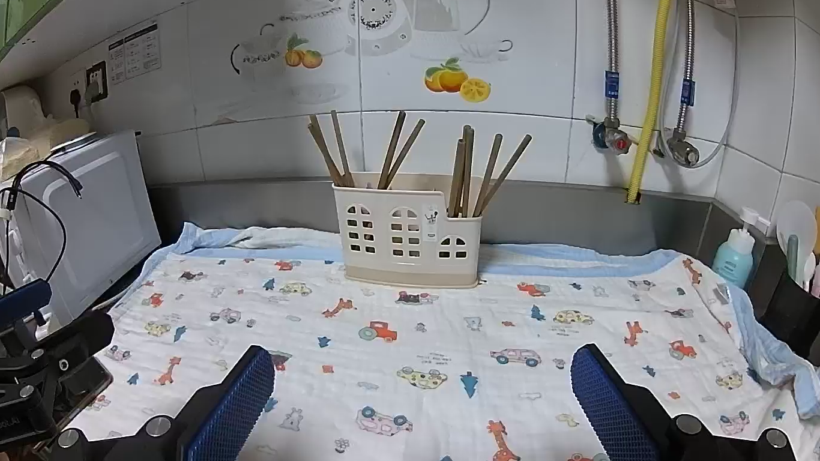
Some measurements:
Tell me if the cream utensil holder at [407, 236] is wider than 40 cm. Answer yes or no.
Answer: No
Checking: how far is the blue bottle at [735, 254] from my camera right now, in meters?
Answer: The depth is 0.405 m.
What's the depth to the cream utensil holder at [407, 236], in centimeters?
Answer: Approximately 48.1 cm.
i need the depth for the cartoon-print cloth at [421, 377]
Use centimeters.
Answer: That's 36.6 cm.
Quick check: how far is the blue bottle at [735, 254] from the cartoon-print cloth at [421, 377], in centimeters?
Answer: Estimated: 48.9 cm.
